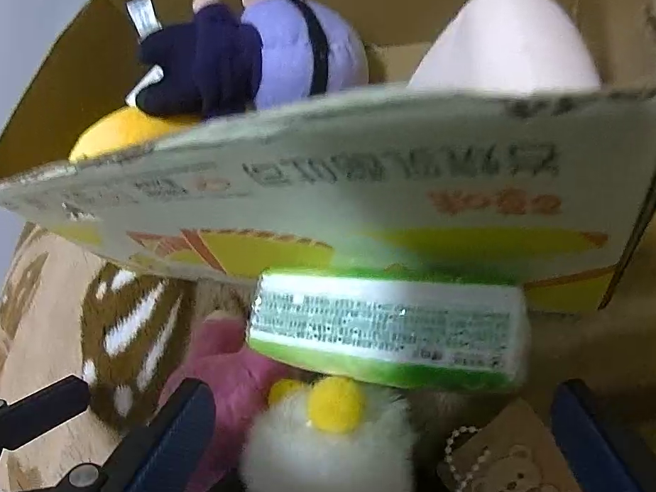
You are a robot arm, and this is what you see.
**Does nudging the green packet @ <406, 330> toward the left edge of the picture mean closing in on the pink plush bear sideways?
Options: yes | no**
yes

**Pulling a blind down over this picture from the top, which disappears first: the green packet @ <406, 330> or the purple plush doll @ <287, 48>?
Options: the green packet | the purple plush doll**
the purple plush doll

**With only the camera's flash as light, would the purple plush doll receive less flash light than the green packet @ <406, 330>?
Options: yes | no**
yes

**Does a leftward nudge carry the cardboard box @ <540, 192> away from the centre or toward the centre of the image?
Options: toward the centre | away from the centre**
toward the centre

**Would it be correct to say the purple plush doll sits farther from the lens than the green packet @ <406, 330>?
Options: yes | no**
yes

